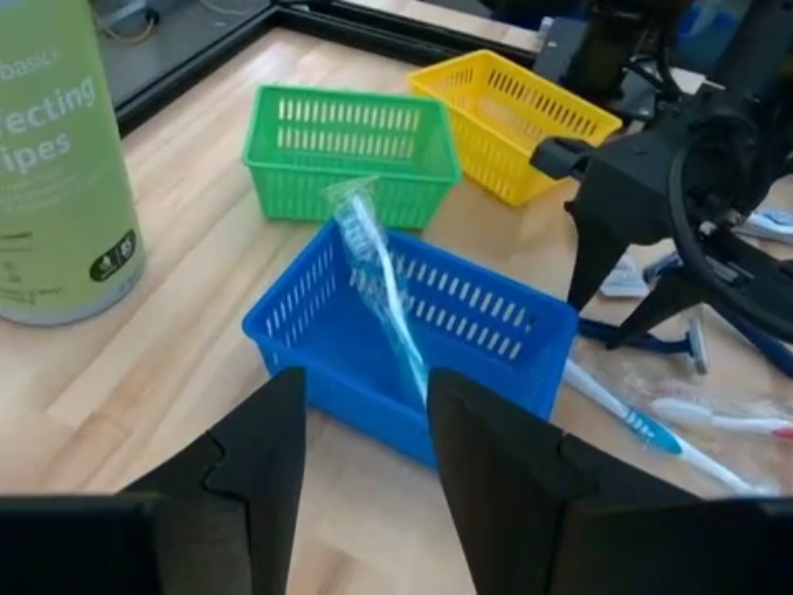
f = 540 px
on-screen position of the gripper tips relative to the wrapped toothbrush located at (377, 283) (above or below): Below.
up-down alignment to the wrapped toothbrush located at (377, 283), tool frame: Down: 4 cm.
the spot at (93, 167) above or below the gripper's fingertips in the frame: Above.
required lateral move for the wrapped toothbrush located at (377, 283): Right.
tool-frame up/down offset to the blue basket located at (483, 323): Down: 7 cm.
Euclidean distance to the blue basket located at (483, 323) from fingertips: 24 cm.
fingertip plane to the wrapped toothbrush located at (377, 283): 20 cm.
